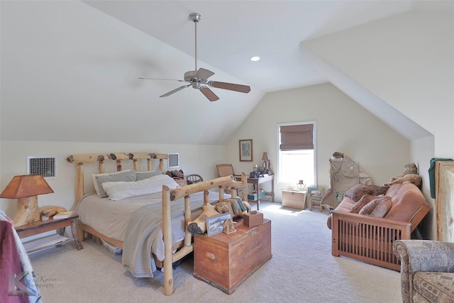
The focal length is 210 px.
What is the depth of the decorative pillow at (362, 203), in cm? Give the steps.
Opposite edges: (350, 212), (371, 195)
Physical size ~ 36.0 cm
Apparent size = sqrt((371 - 350)**2 + (212 - 195)**2) = 27 px
Distance from the camera = focal length * physical size / apparent size = 210 * 36.0 / 27 = 280.0 cm
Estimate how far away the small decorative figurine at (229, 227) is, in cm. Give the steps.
Opposite edges: (229, 218), (229, 234)
Physical size ~ 16.3 cm
Apparent size = 234 - 218 = 16 px
Distance from the camera = focal length * physical size / apparent size = 210 * 16.3 / 16 = 213.9 cm
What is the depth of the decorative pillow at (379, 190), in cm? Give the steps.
Opposite edges: (368, 186), (388, 188)
Physical size ~ 33.4 cm
Apparent size = sqrt((388 - 368)**2 + (188 - 186)**2) = 20 px
Distance from the camera = focal length * physical size / apparent size = 210 * 33.4 / 20 = 350.7 cm
